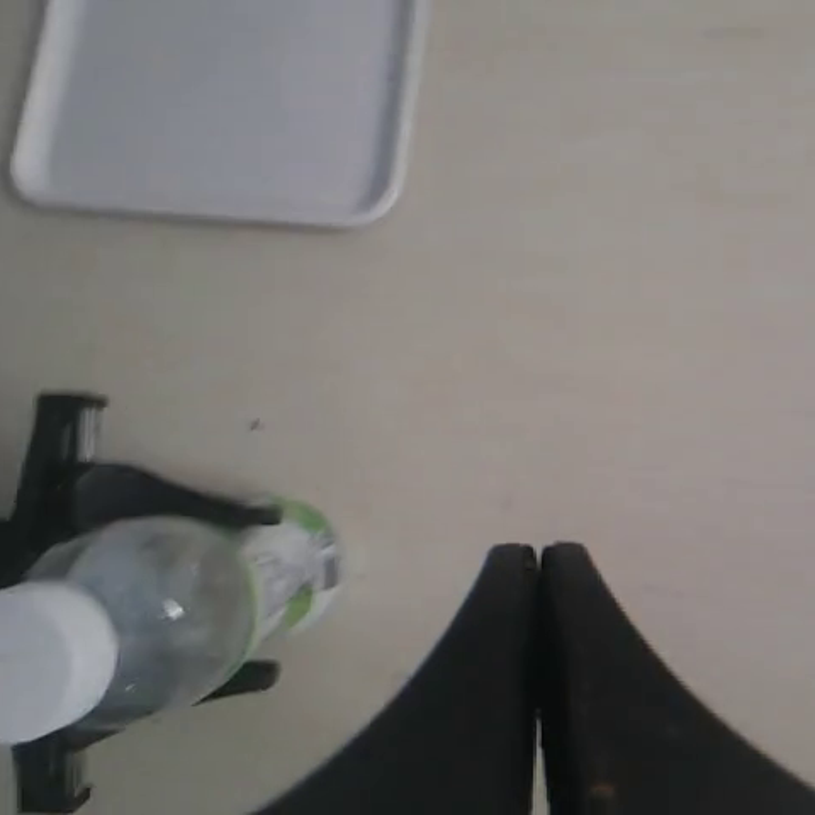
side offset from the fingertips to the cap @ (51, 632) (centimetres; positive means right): -12.2
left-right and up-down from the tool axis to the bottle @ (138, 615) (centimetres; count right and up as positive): [-11.7, -8.2]
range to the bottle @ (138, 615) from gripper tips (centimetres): 18.1
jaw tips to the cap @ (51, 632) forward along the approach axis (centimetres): 7.8
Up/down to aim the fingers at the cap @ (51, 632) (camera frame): down
